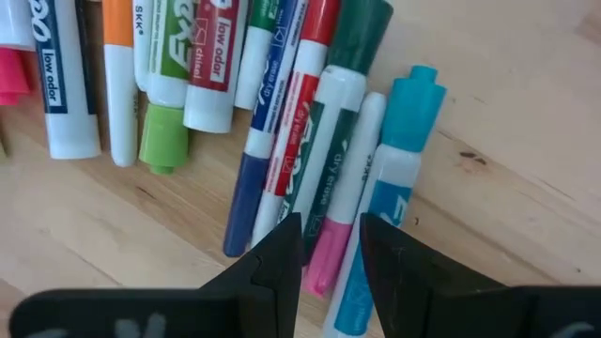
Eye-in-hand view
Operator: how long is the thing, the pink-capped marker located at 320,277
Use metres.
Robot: 0.084 m
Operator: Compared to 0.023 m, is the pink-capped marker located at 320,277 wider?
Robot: no
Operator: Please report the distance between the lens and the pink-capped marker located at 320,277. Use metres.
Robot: 0.124 m
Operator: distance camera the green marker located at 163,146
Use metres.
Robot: 0.124 m
